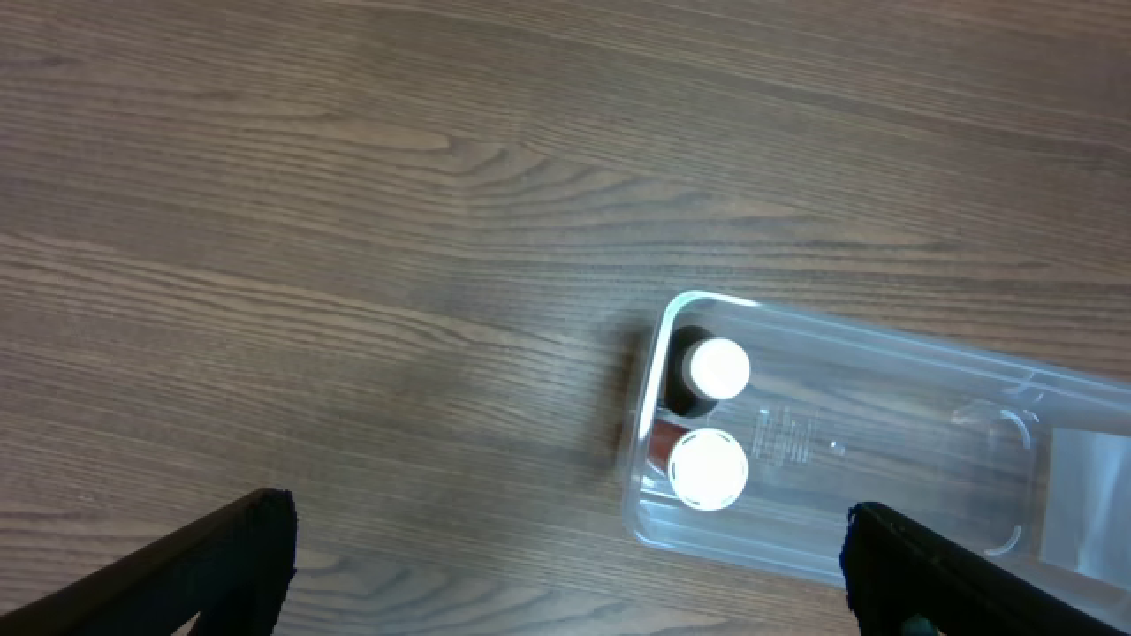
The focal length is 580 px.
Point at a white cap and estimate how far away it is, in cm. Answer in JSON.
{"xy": [709, 467], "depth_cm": 24.1}
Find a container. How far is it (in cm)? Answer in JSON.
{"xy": [960, 433], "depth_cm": 40.3}
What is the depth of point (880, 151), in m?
0.421
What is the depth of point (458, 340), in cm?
38.0
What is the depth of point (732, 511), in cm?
38.2
